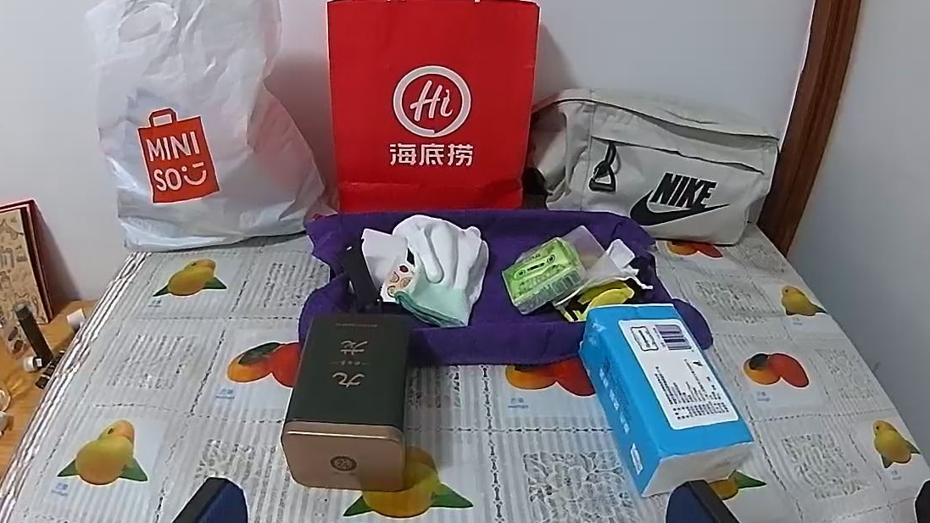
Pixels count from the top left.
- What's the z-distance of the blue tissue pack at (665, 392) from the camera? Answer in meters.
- The blue tissue pack at (665, 392) sits about 0.363 meters away.
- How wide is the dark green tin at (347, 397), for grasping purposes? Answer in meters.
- I'd estimate 0.078 meters.
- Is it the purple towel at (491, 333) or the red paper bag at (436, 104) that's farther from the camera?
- The red paper bag is further away.
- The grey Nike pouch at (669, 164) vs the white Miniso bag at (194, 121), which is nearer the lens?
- Closer: the white Miniso bag
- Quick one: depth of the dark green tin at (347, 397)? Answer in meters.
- Approximately 0.338 meters.
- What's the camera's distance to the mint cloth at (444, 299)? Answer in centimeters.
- Approximately 49.2 centimeters.
